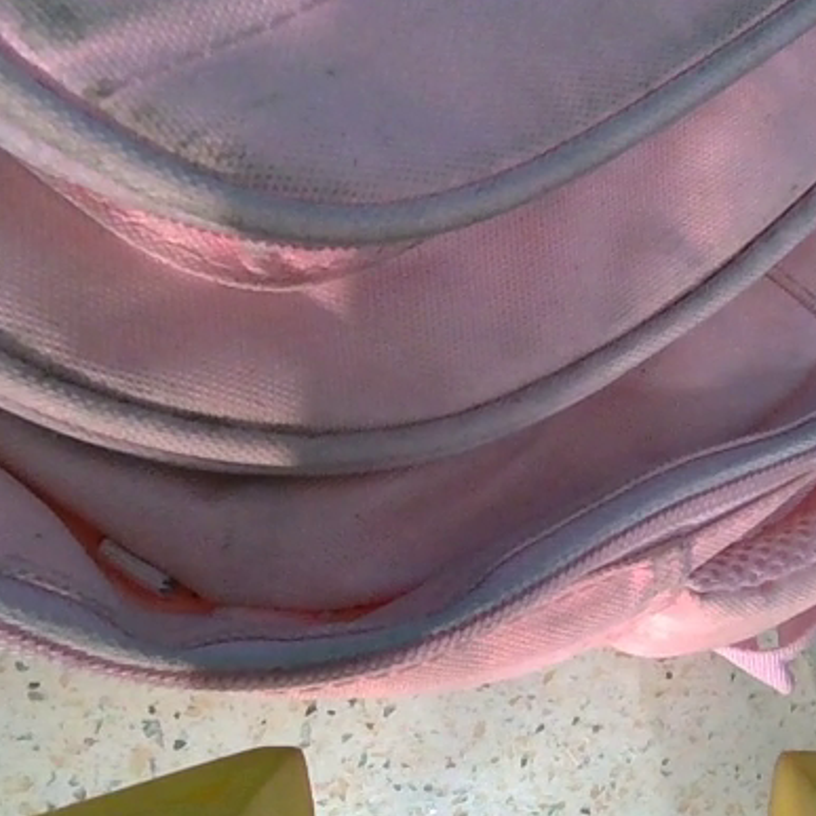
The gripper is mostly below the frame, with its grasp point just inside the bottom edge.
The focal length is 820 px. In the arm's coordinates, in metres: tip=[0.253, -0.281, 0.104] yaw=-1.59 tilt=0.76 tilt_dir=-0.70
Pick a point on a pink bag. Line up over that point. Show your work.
Pink bag: pixel (355, 342)
Spot straight below the gripper: (316, 691)
Offset right in the image ≈ -0.014 m (measured in the arm's xy plane; from this camera angle, the point appears right of the landing spot)
Offset up in the image ≈ 0.057 m
Image right, in the arm's axes = (cos(yaw), sin(yaw)) = (cos(-1.59), sin(-1.59)) = (-0.019, -1.000)
Image up, in the arm's axes = (-sin(yaw), cos(yaw)) = (1.000, -0.019)
Move = offset right × image right + offset up × image up = -0.014 × (-0.019, -1.000) + 0.057 × (1.000, -0.019) = (0.057, 0.013) m
Target = tip + move = (0.253, -0.281) + (0.057, 0.013) = (0.310, -0.268) m
Distance to move = √(0.057² + 0.013²) = 0.058 m
Lined up to begin with (within 0.02 m)? 0.058 ≥ 0.02, so no
